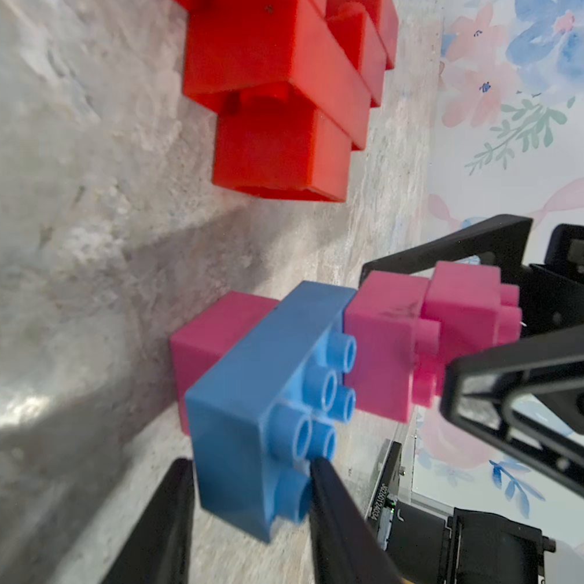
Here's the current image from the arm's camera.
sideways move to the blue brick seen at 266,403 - Right: 0.003 meters
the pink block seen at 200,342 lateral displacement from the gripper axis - Left: 0.013 meters
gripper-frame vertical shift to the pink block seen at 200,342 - Up: 0.023 meters
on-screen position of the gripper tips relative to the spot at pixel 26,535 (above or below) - Above
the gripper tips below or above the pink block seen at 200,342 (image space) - Below
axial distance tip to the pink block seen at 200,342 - 0.017 meters
